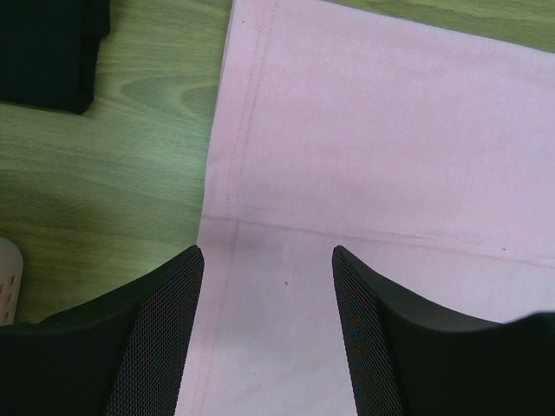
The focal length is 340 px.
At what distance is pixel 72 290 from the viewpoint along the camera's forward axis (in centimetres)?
21.0

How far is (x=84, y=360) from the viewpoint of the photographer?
0.203 feet

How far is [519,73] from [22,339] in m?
0.280

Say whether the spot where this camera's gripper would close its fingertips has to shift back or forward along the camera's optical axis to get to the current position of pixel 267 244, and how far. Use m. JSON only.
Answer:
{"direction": "forward", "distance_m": 0.067}

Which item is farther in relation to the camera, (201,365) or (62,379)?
(201,365)

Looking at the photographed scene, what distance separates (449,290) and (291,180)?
0.432 feet

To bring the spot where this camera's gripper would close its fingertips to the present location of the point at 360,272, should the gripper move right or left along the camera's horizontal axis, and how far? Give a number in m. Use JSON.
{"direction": "right", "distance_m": 0.032}

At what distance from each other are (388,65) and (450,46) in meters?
0.043

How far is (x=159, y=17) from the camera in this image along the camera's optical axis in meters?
0.200

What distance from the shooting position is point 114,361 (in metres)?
0.072

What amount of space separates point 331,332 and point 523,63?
21.6cm

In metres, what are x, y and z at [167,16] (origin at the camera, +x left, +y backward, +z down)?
(0.067, -0.200, -0.117)

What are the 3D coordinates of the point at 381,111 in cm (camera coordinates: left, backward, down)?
(-6.5, -21.4, -6.4)

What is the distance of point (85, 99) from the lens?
0.190m

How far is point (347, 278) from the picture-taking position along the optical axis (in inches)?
4.87

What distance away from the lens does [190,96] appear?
8.09 inches

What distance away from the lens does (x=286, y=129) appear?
211mm

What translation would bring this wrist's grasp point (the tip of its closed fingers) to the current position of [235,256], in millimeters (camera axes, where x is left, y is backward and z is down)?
(22, -66, 11)

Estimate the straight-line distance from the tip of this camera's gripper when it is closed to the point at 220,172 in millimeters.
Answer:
78

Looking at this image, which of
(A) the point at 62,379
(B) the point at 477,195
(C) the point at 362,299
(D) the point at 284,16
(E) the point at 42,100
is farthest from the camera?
(B) the point at 477,195

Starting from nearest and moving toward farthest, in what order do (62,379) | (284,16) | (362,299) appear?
1. (62,379)
2. (362,299)
3. (284,16)

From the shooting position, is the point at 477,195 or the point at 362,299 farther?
the point at 477,195

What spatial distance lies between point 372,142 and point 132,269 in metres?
0.172

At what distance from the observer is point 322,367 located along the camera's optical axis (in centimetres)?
22.8

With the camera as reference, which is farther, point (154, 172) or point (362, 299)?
point (154, 172)

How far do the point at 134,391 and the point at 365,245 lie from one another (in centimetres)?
16.8

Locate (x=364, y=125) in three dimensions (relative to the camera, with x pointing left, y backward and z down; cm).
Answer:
(-5.3, -21.4, -5.5)
